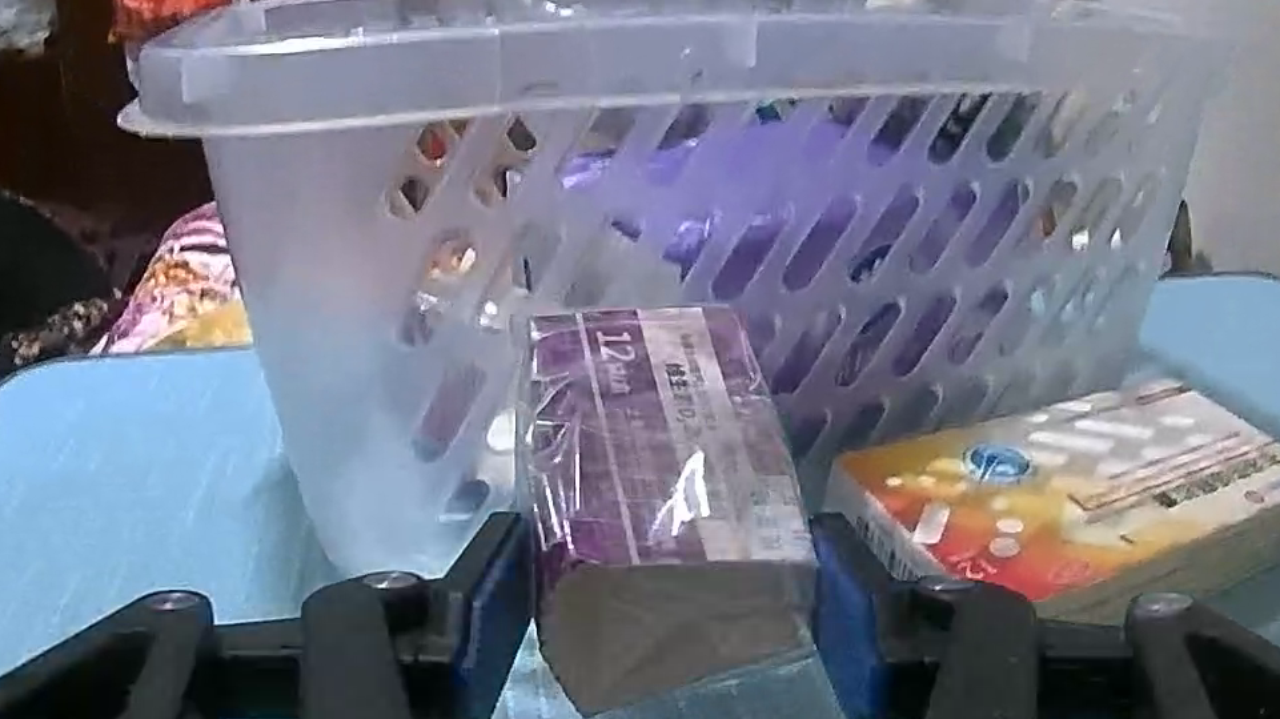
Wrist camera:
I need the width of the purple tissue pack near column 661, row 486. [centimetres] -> About 3.9 cm
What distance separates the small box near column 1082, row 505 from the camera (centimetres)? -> About 21.6 cm
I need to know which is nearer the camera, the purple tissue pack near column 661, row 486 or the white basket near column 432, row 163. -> The purple tissue pack
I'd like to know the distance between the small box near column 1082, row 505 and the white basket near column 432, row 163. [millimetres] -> About 162 mm
